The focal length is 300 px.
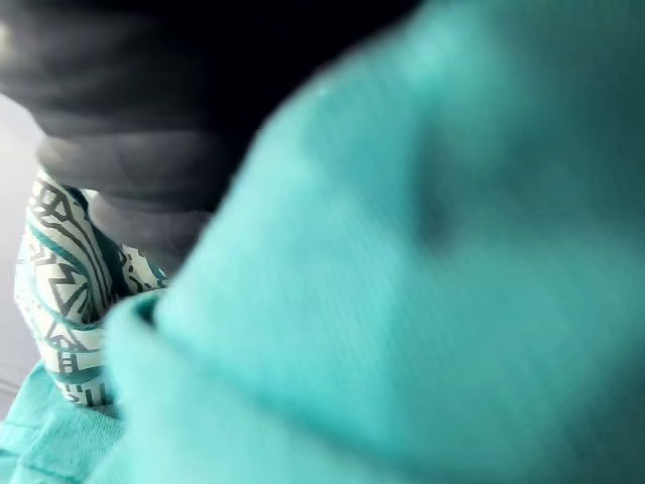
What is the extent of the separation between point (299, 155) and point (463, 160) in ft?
0.11

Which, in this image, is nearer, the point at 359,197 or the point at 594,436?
the point at 594,436

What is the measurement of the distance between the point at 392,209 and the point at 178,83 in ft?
0.20

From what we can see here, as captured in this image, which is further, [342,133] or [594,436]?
[342,133]

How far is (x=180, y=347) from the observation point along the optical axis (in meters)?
0.04

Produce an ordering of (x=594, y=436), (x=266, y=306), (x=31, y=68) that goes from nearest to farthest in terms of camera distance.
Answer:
(x=594, y=436) → (x=266, y=306) → (x=31, y=68)

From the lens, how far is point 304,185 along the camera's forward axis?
67mm

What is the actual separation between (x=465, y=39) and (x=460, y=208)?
33 millimetres

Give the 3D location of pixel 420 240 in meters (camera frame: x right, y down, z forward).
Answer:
(0.021, -0.002, 0.059)

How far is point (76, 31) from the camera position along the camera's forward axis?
0.07 m

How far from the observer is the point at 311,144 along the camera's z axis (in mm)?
66

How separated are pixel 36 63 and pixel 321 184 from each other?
0.07 m

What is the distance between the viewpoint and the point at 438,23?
0.04 meters

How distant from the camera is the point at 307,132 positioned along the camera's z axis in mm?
66

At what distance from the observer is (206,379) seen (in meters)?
0.04

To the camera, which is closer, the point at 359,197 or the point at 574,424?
the point at 574,424

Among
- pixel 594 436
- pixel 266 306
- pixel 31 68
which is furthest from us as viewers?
pixel 31 68

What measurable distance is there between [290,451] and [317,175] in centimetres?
5.1

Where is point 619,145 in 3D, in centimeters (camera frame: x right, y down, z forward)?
(3.8, -1.4, 3.7)

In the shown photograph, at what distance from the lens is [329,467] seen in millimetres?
35

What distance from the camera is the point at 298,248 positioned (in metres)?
0.06

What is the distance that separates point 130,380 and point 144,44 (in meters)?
0.07

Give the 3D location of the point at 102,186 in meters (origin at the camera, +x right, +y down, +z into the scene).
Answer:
(-0.050, -0.016, 0.072)
